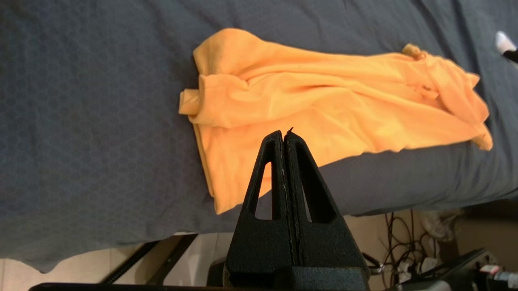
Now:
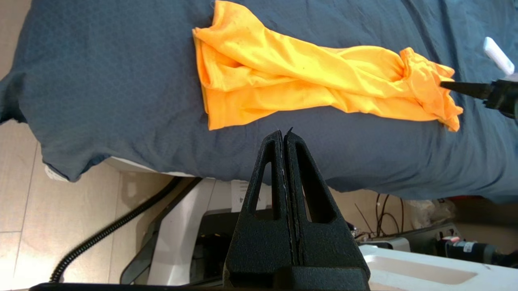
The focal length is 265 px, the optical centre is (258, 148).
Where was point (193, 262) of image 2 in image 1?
out of view
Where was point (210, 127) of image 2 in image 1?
[218, 210]
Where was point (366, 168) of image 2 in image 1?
[393, 204]
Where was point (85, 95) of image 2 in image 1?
[42, 206]
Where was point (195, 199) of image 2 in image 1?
[199, 250]
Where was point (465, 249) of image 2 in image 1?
[510, 285]
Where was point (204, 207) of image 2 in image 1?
[209, 257]
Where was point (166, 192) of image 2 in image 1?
hidden
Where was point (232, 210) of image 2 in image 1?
hidden
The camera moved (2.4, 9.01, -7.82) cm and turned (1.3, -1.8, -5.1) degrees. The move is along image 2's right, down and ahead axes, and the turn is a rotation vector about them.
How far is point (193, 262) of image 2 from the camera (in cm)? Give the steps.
Match in image 1: out of view, so can't triangulate
Estimated depth ≈ 62.4 cm
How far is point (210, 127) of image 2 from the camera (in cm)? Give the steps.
Match in image 1: (218, 210)
Lens distortion: small
Without the rotation = (218, 210) rotated by (-1.3, 1.8, 5.1) degrees = (221, 213)
Disparity in y = 213 - 127 = 86 px
Pixels from centre = 213 - 148 = 65 px
Depth = (focal length × move down - pixels from centre × move ahead) / disparity = (265 × 9.01 - 65 × (-7.82)) / 86 = (2387.65 - (-508.3)) / 86 = 2895.95 / 86 = 33.7 cm
